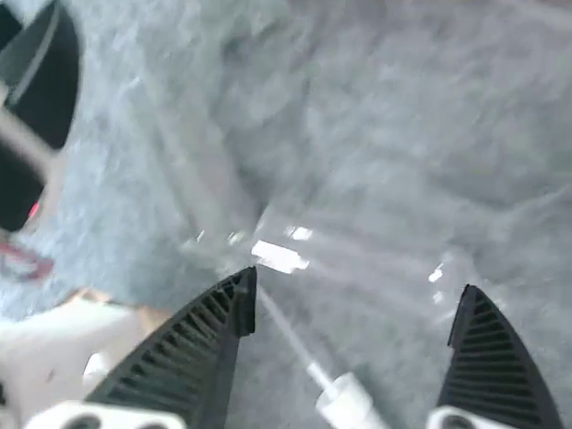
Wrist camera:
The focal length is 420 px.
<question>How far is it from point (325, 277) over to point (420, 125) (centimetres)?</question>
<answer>9.2 centimetres</answer>
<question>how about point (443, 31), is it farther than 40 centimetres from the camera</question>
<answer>Nope</answer>
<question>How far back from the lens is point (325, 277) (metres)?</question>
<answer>0.224 metres</answer>
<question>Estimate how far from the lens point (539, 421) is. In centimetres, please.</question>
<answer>7.4 centimetres</answer>
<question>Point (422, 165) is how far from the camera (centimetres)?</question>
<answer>20.6 centimetres</answer>
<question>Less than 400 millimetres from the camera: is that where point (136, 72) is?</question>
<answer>Yep</answer>
